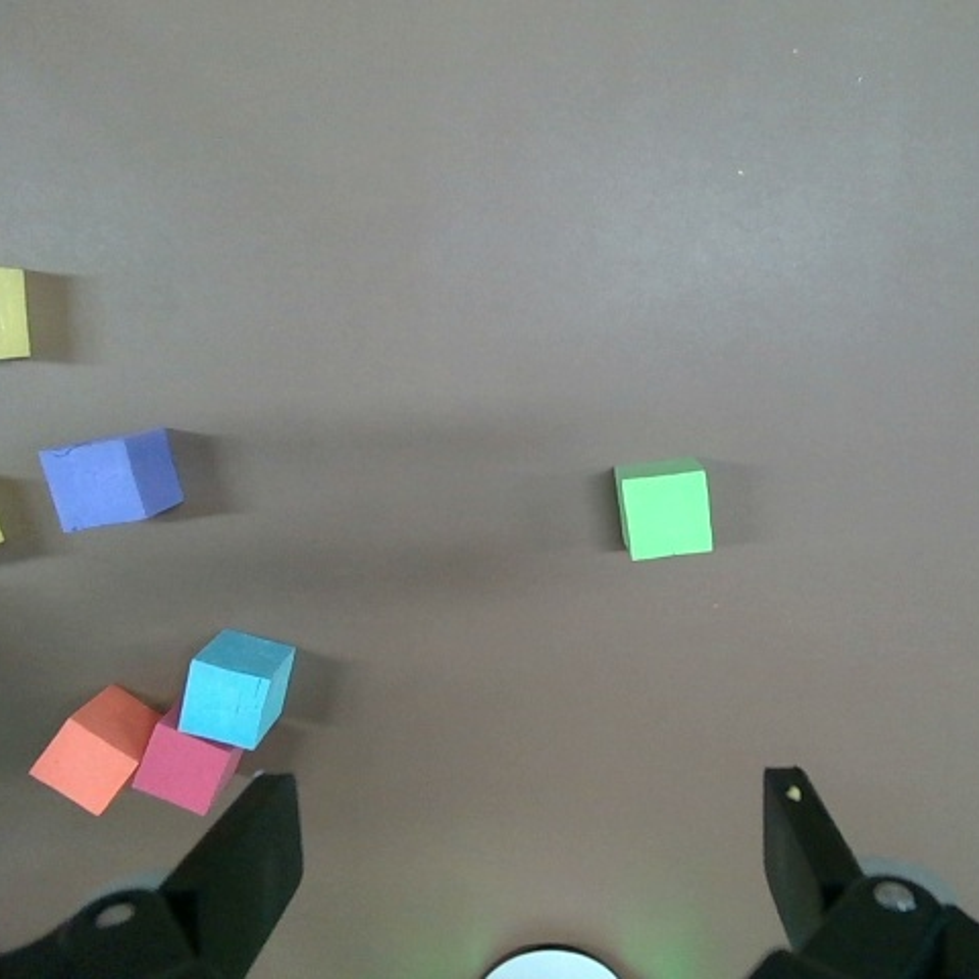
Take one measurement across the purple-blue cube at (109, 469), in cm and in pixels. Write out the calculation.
Physical size ≈ 5.9 cm
Edge pixels: (104, 438), (119, 522)
Size in pixels = √((119 − 104)² + (522 − 438)²) = 85 px
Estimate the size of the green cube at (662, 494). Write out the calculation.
Physical size ≈ 6.9 cm
Edge pixels: (659, 461), (670, 556)
Size in pixels = √((670 − 659)² + (556 − 461)²) = 96 px
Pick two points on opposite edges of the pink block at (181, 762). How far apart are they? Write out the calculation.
Physical size ≈ 6.4 cm
Edge pixels: (150, 742), (221, 789)
Size in pixels = √((221 − 150)² + (789 − 742)²) = 85 px
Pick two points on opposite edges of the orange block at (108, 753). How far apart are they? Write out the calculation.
Physical size ≈ 6.0 cm
Edge pixels: (65, 724), (133, 770)
Size in pixels = √((133 − 65)² + (770 − 724)²) = 82 px
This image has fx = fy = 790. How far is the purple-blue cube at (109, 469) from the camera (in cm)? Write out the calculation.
Depth = focal length × physical size ÷ size in pixels = 790 × 5.9 ÷ 85 = 54.8 cm
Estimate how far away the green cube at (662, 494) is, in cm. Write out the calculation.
Depth = focal length × physical size ÷ size in pixels = 790 × 6.9 ÷ 96 = 56.8 cm
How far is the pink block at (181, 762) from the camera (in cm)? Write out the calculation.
Depth = focal length × physical size ÷ size in pixels = 790 × 6.4 ÷ 85 = 59.5 cm
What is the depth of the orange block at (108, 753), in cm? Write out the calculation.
Depth = focal length × physical size ÷ size in pixels = 790 × 6.0 ÷ 82 = 57.8 cm
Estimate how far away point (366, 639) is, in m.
0.637
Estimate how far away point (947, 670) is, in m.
0.646
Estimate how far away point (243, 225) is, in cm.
56.5
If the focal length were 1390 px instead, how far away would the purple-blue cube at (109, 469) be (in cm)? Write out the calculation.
Depth = focal length × physical size ÷ size in pixels = 1390 × 5.9 ÷ 85 = 96.5 cm
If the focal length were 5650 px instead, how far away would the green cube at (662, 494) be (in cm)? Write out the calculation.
Depth = focal length × physical size ÷ size in pixels = 5650 × 6.9 ÷ 96 = 406.1 cm
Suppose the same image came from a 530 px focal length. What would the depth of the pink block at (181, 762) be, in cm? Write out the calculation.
Depth = focal length × physical size ÷ size in pixels = 530 × 6.4 ÷ 85 = 39.9 cm
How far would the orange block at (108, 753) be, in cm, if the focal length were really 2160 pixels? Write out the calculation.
Depth = focal length × physical size ÷ size in pixels = 2160 × 6.0 ÷ 82 = 158.0 cm
